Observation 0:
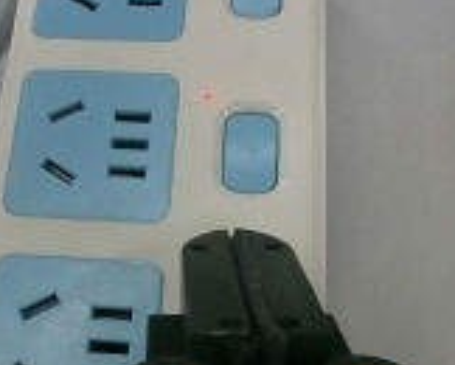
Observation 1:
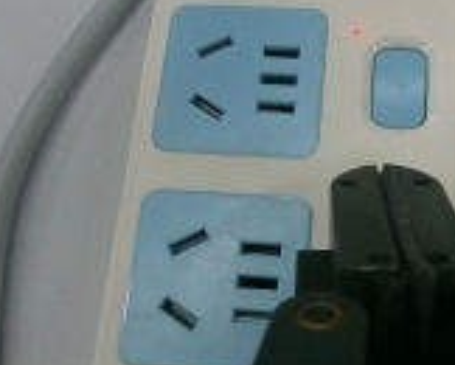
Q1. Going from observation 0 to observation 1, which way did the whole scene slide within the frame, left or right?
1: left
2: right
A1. 2

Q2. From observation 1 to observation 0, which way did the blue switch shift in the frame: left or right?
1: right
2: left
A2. 2

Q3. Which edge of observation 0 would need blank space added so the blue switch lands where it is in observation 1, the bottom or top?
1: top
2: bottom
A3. 2

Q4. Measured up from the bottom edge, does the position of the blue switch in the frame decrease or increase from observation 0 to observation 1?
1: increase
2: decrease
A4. 1

